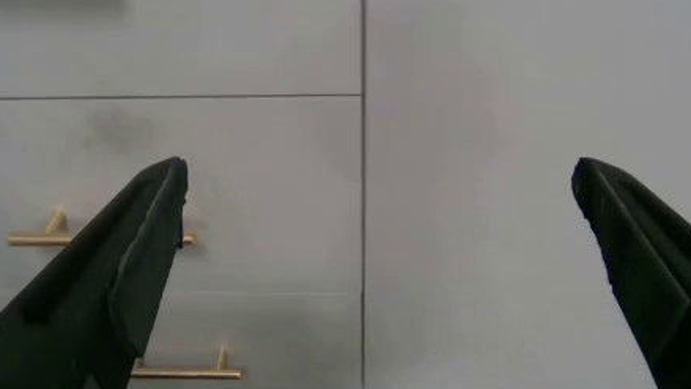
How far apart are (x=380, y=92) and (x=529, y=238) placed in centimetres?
18.7

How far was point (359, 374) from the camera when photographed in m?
0.582

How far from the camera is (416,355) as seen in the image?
0.550 metres

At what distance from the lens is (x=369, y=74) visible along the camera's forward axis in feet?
0.991

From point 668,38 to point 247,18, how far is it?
0.231 meters

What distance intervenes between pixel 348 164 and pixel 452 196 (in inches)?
3.21

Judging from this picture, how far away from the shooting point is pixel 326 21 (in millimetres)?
277

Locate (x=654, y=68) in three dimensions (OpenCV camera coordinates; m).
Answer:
(0.179, -0.073, 0.296)

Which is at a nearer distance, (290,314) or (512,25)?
(512,25)

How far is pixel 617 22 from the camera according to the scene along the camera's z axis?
0.904ft

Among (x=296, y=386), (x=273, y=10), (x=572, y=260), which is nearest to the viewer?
(x=273, y=10)

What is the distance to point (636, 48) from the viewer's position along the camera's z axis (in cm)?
28.7

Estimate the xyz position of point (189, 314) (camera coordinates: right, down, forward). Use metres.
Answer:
(-0.149, 0.115, 0.496)

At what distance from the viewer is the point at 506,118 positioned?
324 mm

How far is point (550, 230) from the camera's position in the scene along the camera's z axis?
0.402 metres

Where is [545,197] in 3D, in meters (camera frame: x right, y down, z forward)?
(0.145, 0.002, 0.376)

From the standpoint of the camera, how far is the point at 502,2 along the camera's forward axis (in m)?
0.268

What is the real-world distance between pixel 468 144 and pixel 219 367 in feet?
1.249

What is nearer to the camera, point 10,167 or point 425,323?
point 10,167

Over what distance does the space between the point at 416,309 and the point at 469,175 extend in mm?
175

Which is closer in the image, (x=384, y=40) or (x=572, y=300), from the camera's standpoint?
(x=384, y=40)

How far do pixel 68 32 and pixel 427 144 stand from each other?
22.3cm

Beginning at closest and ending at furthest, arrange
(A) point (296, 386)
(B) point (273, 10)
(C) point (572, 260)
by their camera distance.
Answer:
(B) point (273, 10) < (C) point (572, 260) < (A) point (296, 386)
